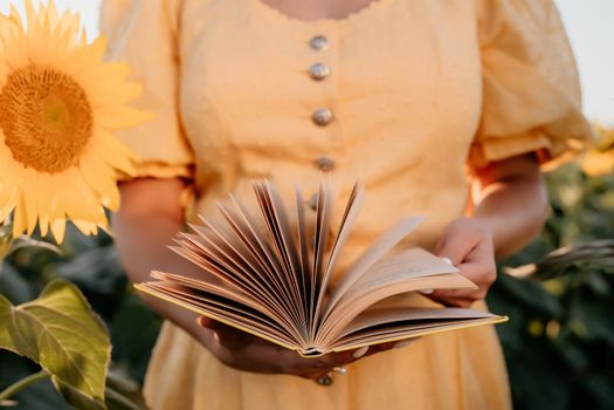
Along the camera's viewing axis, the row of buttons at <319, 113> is 5ft out.
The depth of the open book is 4ft.
